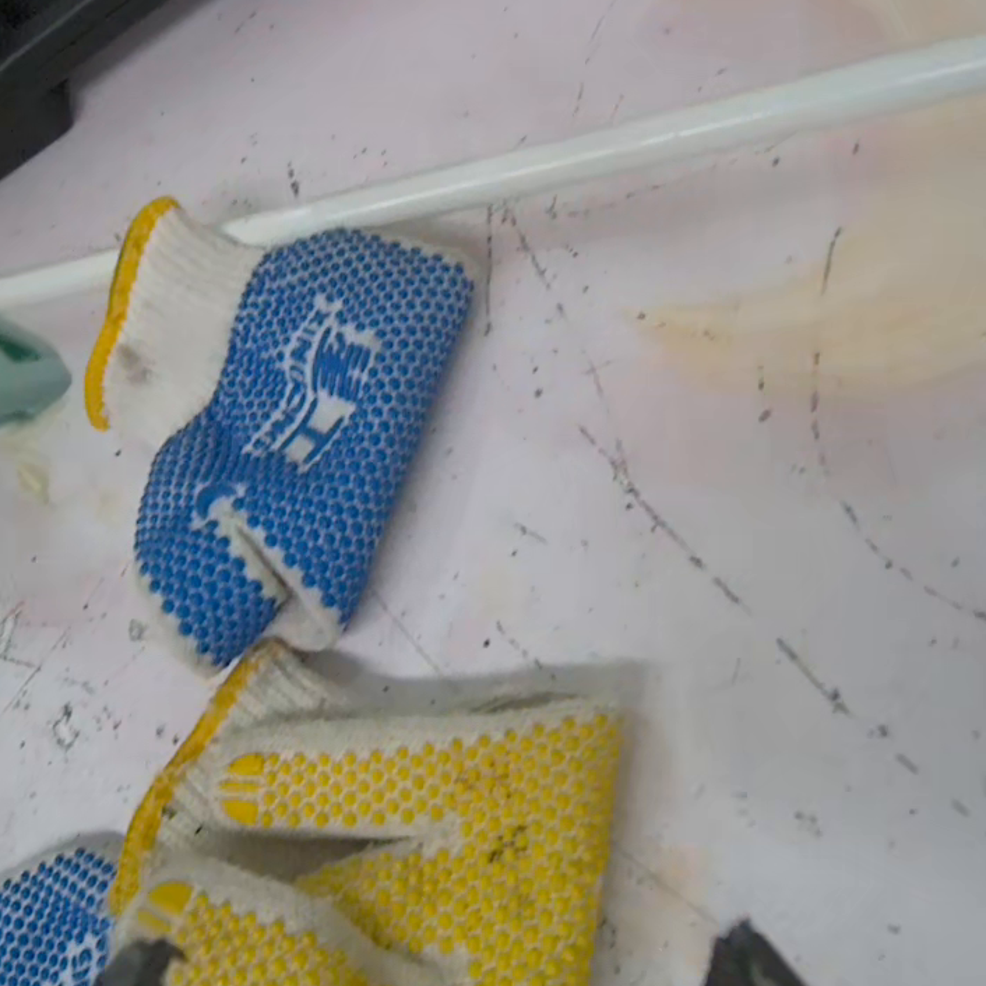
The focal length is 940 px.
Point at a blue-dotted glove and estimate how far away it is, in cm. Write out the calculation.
Position in the image: (267, 365)
Edge pixels: (187, 649), (307, 239)
Span in the image = √((307 - 187)² + (649 - 239)²) = 427 px
True span ≈ 11.8 cm
Distance from the camera = focal length · true span / span in the image = 940 · 11.8 / 427 = 26.0 cm
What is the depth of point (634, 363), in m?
0.26
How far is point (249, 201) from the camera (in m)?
0.34
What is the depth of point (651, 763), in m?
0.22
